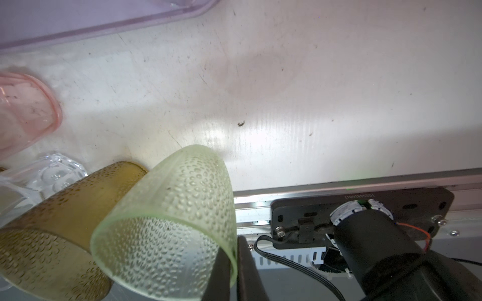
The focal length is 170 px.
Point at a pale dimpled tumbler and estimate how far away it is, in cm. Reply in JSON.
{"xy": [158, 239], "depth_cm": 11.2}
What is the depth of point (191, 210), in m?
0.07
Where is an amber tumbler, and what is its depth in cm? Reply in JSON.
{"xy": [47, 264], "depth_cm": 13.3}
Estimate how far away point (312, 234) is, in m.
0.20
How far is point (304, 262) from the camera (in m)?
0.24
